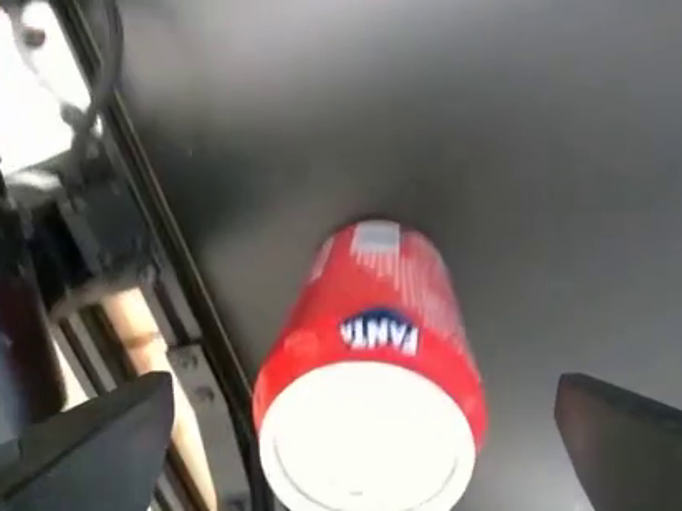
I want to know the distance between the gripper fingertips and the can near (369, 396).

2.4 centimeters

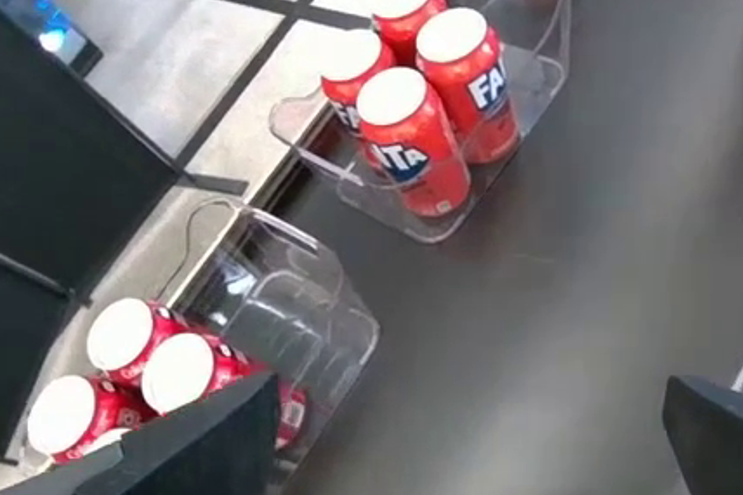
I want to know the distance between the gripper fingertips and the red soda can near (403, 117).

34.0 centimeters

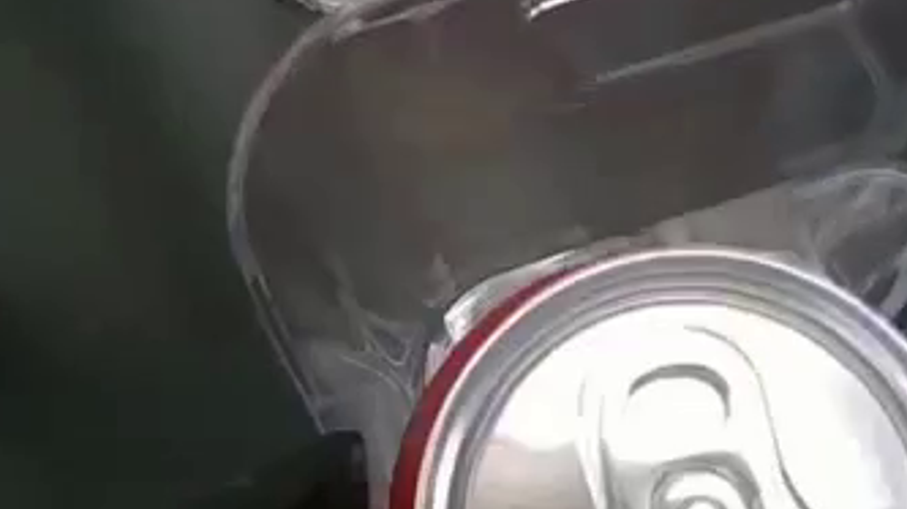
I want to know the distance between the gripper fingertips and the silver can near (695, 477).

2.6 centimeters

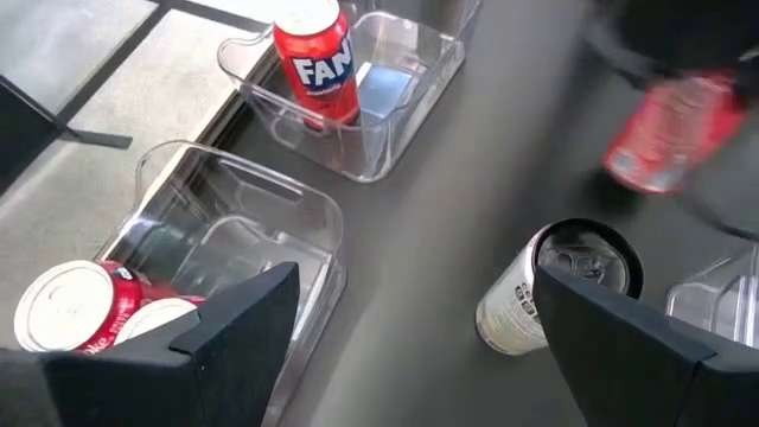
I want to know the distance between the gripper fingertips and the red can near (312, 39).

26.9 centimeters

